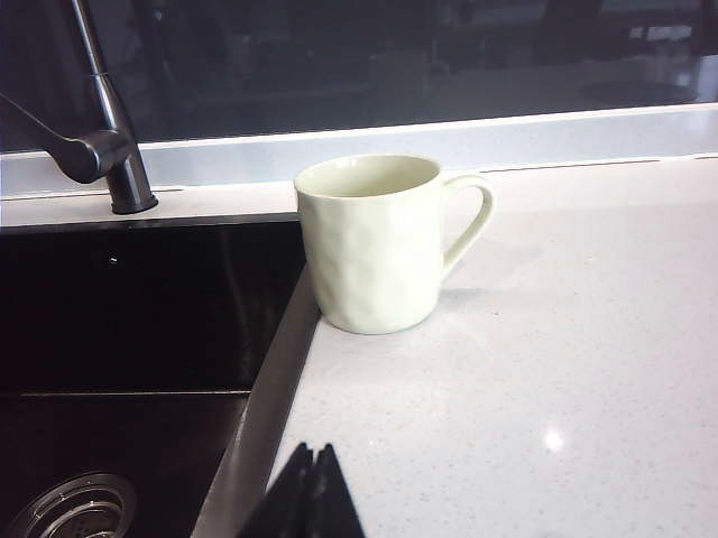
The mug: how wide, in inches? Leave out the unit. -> 4.7
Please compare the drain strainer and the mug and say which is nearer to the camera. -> mug
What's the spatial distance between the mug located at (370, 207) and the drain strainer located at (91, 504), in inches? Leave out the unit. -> 16.2
